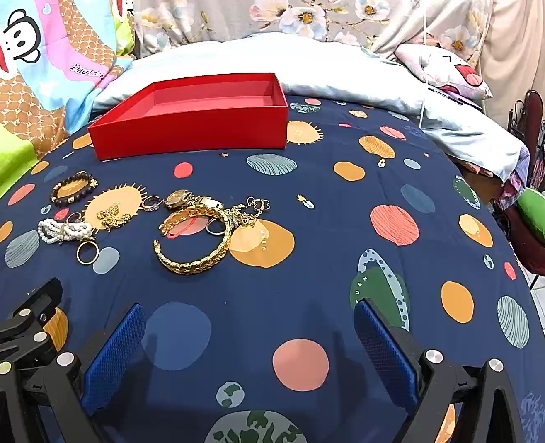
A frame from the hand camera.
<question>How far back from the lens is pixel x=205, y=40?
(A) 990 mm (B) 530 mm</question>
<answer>A</answer>
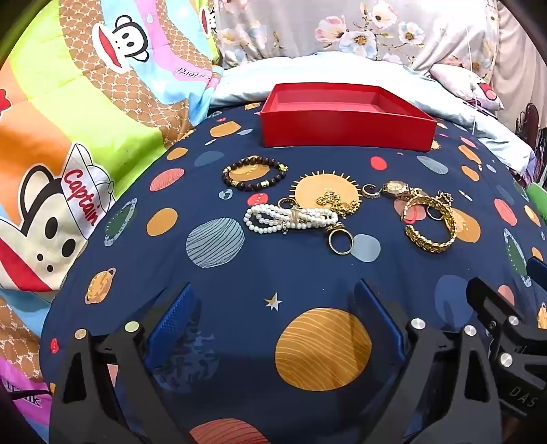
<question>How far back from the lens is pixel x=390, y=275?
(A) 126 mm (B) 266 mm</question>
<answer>A</answer>
